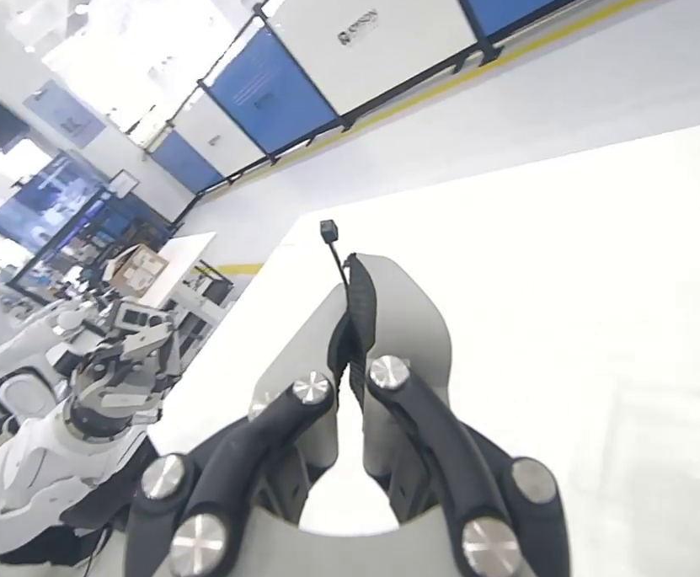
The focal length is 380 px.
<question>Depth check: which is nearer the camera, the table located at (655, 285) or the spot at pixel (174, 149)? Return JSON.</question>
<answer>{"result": "table located at (655, 285)"}</answer>
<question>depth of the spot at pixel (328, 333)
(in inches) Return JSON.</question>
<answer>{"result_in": 4.1}</answer>
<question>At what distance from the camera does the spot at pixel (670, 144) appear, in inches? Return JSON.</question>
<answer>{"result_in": 14.0}</answer>
